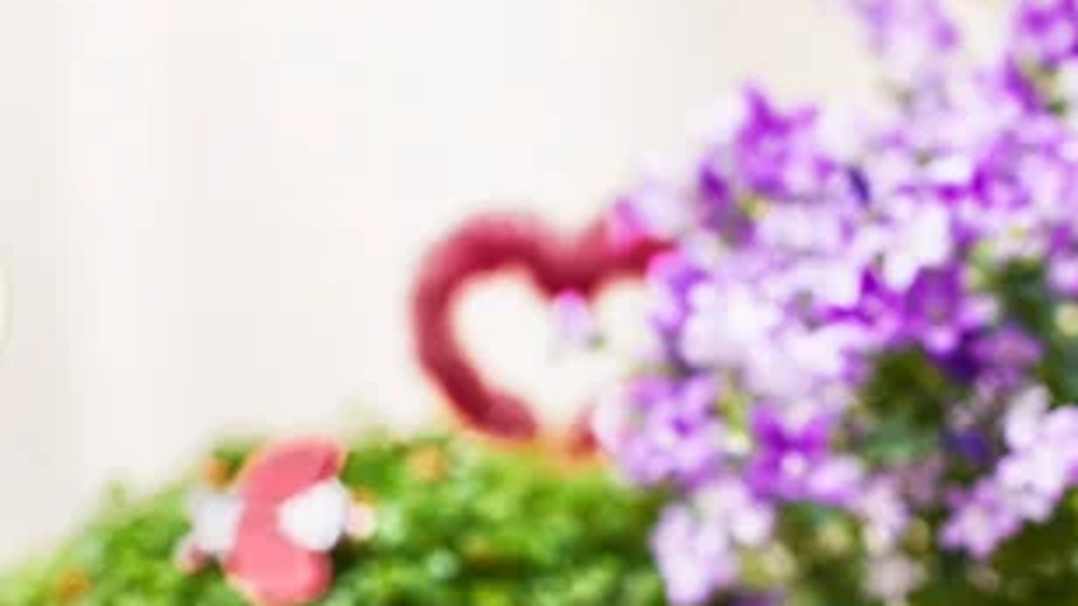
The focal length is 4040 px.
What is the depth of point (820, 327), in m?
0.69
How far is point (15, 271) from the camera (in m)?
1.08
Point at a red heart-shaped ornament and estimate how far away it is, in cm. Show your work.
Pixel: (544, 274)
Endpoints: (442, 390), (600, 222)
Size in pixels = √((600 - 442)² + (390 - 222)²) = 231 px
Real size ≈ 4.8 cm
Distance = focal length · real size / size in pixels = 4040 · 4.8 / 231 = 83.9 cm
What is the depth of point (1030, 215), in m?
0.67
